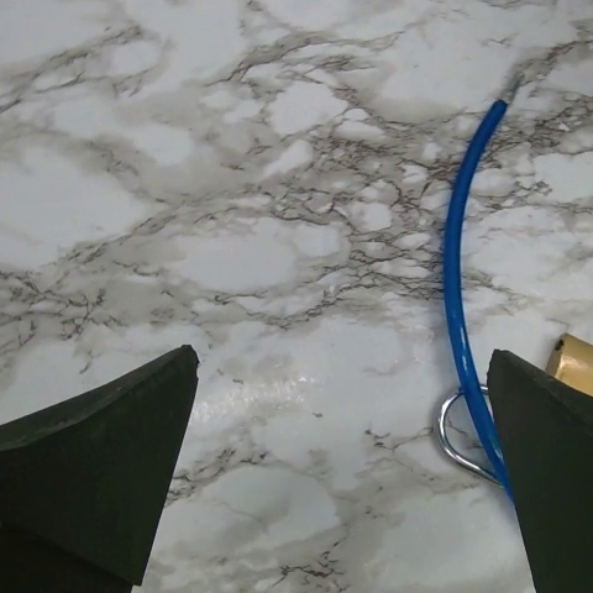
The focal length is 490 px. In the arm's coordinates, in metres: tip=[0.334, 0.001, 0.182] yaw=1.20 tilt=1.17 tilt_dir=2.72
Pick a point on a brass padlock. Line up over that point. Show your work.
Brass padlock: at (586, 367)
Spot straight below the gripper: (321, 406)
Error right in the picture ≈ 0.170 m
Error up in the picture ≈ 0.024 m
Picture right, in the arm's axes = (cos(yaw), sin(yaw)) = (cos(1.20), sin(1.20)) = (0.362, 0.932)
Picture up, in the arm's axes = (-sin(yaw), cos(yaw)) = (-0.932, 0.362)
Move = error right × picture right + error up × picture up = 0.170 × (0.362, 0.932) + 0.024 × (-0.932, 0.362) = (0.039, 0.167) m
New position = tip + move = (0.334, 0.001) + (0.039, 0.167) = (0.373, 0.168) m
Length of the move = √(0.039² + 0.167²) = 0.171 m
Lined up before the move (within 0.02 m)? 0.171 ≥ 0.02, so no
